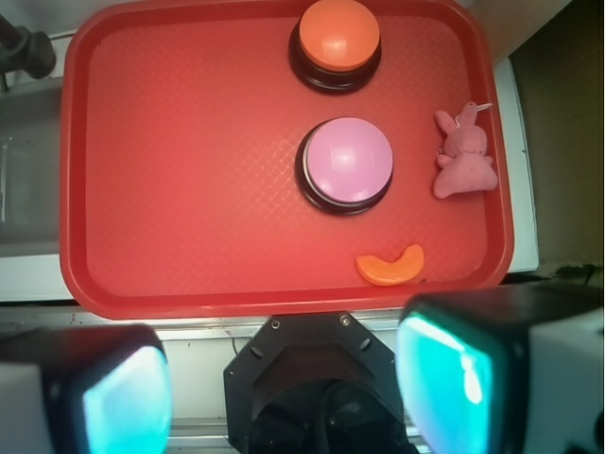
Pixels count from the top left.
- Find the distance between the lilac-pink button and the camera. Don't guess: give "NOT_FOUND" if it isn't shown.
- About 25.5 cm.
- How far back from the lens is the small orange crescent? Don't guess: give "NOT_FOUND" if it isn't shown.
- About 28.0 cm.
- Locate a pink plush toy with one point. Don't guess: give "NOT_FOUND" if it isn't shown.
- (464,156)
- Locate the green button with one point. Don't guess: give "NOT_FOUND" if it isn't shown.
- NOT_FOUND
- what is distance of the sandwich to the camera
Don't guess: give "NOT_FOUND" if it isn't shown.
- NOT_FOUND
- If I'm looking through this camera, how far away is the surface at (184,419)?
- About 27.9 cm.
